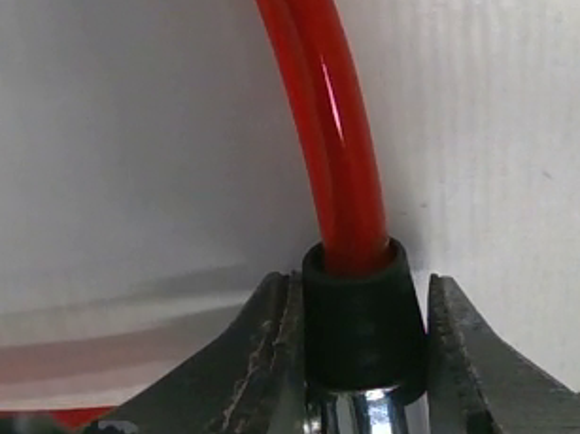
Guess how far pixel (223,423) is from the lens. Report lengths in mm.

Depth: 77 mm.

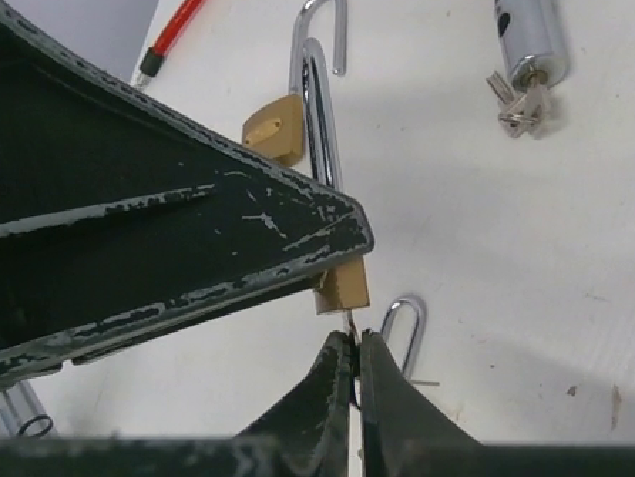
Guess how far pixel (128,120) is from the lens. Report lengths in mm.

Depth: 120 mm.

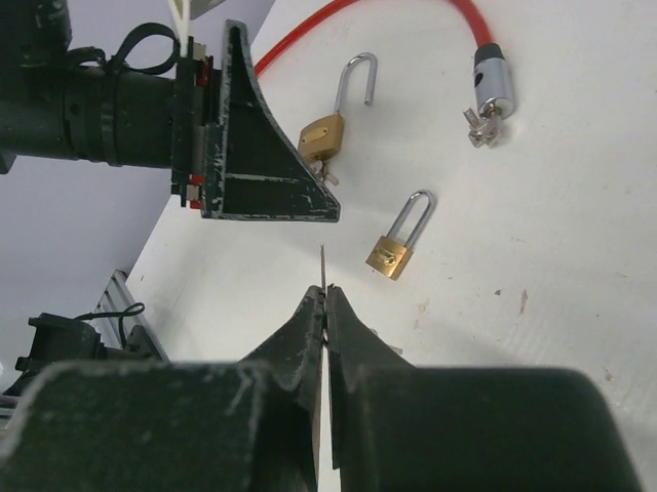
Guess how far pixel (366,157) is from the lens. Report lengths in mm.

Depth: 379 mm.

